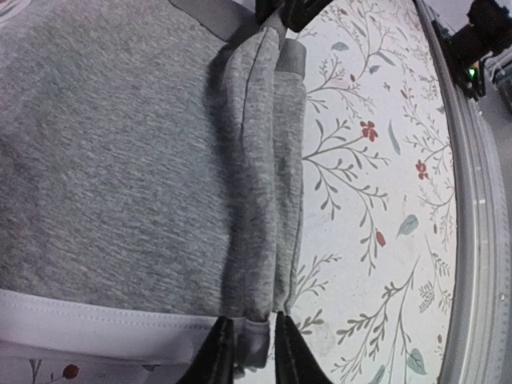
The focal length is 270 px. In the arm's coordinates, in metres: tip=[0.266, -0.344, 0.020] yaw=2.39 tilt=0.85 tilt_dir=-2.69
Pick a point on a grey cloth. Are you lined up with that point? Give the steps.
Grey cloth: pixel (120, 160)
Where the gripper would land if it went straight down: (254, 326)
Offset right in the image ≈ -0.057 m
Offset up in the image ≈ 0.063 m
Image right, in the arm's axes = (cos(yaw), sin(yaw)) = (cos(2.39), sin(2.39)) = (-0.731, 0.683)
Image up, in the arm's axes = (-sin(yaw), cos(yaw)) = (-0.683, -0.731)
Move = offset right * image right + offset up * image up = -0.057 * (-0.731, 0.683) + 0.063 * (-0.683, -0.731) = (-0.001, -0.085) m
Target = tip + move = (0.266, -0.344) + (-0.001, -0.085) = (0.265, -0.429) m
Length of the move = sqrt((-0.001)^2 + (-0.085)^2) = 0.085 m
Lined up (within 0.02 m)? 0.085 >= 0.02, so no
